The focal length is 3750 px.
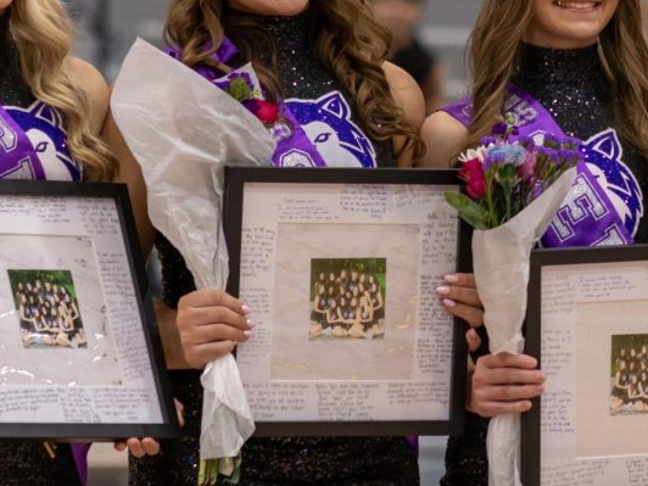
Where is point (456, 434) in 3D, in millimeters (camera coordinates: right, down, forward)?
(202, 293, 5743)

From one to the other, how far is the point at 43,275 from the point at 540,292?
0.73 meters

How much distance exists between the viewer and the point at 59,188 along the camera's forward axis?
5.55m

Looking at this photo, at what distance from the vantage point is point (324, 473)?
574 centimetres

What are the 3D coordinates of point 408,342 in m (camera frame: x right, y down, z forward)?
(0.13, 0.15, 5.70)

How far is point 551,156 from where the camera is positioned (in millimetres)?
5470

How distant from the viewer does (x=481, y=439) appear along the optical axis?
19.2 ft

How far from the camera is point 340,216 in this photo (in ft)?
18.4

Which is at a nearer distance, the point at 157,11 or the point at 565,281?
the point at 565,281

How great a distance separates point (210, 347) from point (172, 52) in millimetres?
634

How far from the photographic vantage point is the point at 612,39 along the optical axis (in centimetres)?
618

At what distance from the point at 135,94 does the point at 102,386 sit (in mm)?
438

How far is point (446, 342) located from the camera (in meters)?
5.72

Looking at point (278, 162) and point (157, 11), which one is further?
point (157, 11)

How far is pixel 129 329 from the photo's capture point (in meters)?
5.60

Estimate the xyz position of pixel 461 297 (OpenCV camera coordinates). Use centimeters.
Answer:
(21, 8, 566)

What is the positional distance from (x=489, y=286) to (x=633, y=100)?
0.67 meters

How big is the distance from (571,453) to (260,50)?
0.84 m

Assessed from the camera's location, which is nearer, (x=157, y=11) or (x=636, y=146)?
(x=636, y=146)

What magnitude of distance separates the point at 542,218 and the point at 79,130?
754mm

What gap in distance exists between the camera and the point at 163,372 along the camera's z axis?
560 centimetres
